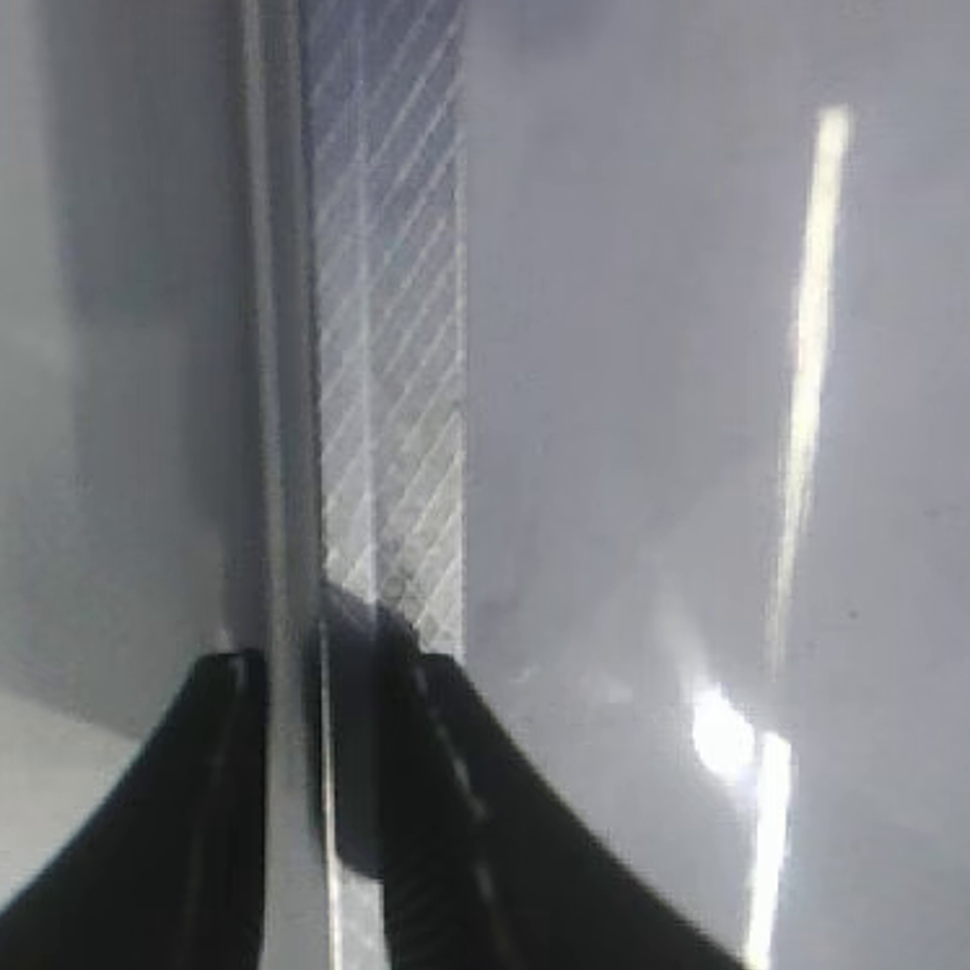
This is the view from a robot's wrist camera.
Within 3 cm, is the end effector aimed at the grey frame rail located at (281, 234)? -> Nope.
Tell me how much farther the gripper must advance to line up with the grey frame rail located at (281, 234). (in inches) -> About 0.6 in, forward only.
